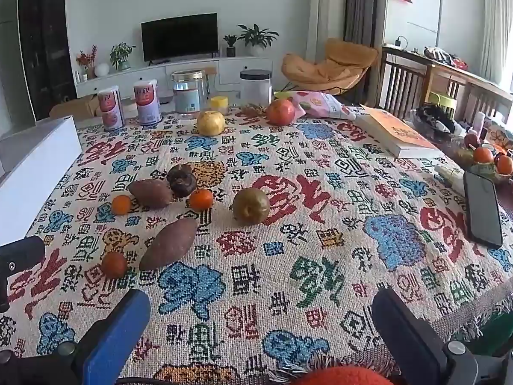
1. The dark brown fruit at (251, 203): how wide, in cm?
4.7 cm
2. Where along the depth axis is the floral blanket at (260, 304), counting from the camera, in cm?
25.4 cm
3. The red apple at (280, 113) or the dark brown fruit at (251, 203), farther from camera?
the red apple
